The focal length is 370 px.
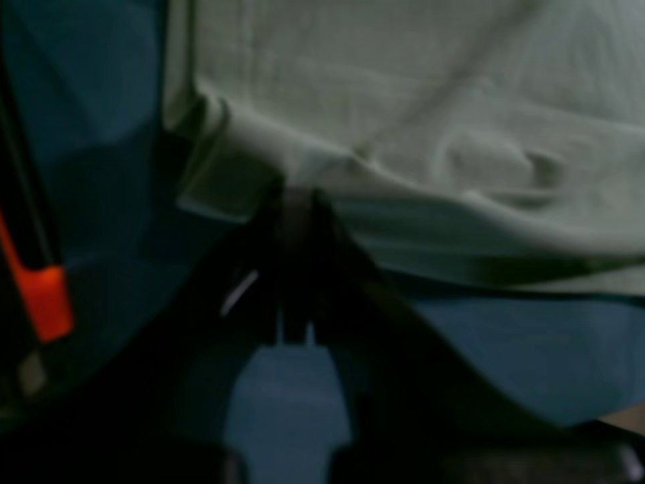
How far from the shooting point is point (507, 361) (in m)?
0.185

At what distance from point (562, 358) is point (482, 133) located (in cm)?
12.9

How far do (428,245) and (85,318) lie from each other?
13.0cm

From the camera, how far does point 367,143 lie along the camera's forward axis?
14.3cm

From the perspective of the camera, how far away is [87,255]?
107 mm

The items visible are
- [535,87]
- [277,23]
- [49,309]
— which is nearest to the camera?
[49,309]

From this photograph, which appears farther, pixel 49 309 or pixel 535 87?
pixel 535 87

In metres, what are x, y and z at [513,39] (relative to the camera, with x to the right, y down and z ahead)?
(0.091, -0.097, 0.181)

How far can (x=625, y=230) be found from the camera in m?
0.212

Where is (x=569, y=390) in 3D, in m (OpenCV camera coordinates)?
(0.133, 0.081, 0.205)

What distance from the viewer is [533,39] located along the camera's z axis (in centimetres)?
18.8

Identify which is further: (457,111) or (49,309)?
(457,111)

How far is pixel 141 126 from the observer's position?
0.114 meters

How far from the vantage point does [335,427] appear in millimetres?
142

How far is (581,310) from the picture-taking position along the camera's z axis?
0.693ft

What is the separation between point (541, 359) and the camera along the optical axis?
0.196 metres

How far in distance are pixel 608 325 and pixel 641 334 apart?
34 millimetres

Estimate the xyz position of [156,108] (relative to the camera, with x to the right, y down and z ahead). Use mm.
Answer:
(-55, -44, 116)

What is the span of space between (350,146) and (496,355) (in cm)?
12.5

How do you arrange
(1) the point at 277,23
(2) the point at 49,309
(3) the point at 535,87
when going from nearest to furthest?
(2) the point at 49,309, (1) the point at 277,23, (3) the point at 535,87

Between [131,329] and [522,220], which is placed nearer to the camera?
[131,329]

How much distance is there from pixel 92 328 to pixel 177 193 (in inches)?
1.94

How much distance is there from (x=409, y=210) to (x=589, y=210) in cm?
11.9
